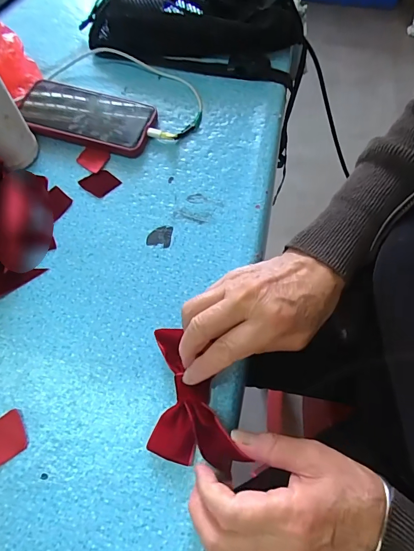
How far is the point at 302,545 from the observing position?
228 mm

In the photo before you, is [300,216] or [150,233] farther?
[300,216]

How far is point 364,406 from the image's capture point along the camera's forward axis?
1.520 ft

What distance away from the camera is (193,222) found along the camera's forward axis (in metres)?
0.39

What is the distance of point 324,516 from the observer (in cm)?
23.0

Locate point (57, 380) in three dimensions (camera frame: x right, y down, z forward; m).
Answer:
(-0.132, 0.093, 0.321)

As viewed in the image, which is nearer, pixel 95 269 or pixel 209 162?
pixel 95 269

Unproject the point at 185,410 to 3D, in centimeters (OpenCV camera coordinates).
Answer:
(-1.8, 11.3, 30.4)

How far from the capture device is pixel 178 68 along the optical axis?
1.600 feet

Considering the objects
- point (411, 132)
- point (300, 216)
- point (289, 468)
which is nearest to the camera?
point (289, 468)

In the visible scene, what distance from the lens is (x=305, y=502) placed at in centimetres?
23.2

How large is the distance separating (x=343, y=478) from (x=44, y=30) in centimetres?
63.9

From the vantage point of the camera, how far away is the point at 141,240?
1.253ft

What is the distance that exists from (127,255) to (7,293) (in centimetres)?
12.0

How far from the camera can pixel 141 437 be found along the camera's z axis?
1.003 feet

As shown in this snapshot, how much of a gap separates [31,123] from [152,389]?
33.4cm

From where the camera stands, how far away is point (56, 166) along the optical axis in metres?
0.42

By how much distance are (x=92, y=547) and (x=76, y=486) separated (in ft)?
0.14

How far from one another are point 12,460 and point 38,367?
2.95 inches

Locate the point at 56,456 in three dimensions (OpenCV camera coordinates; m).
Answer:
(-0.124, 0.149, 0.300)

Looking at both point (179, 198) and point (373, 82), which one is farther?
point (373, 82)

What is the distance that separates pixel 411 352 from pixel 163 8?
0.48 meters

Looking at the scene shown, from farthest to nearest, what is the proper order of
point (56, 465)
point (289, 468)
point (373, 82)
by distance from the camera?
point (373, 82)
point (56, 465)
point (289, 468)
